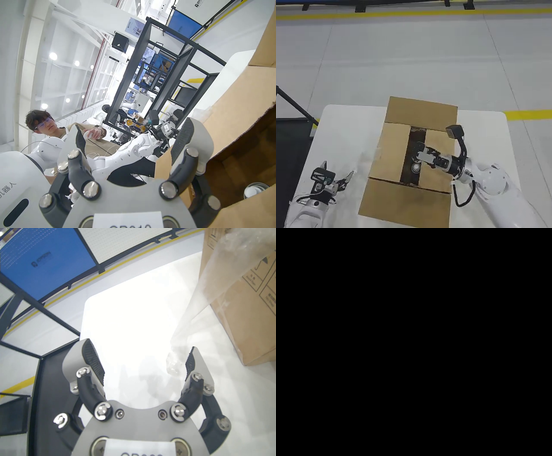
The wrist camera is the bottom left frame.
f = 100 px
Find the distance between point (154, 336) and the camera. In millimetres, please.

248 millimetres.

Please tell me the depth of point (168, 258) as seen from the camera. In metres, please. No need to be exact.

1.48 metres.

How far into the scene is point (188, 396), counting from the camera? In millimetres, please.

69 millimetres.

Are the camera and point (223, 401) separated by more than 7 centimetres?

Yes.

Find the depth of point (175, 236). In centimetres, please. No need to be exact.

169 centimetres.

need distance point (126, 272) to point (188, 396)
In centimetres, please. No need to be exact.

197 centimetres.

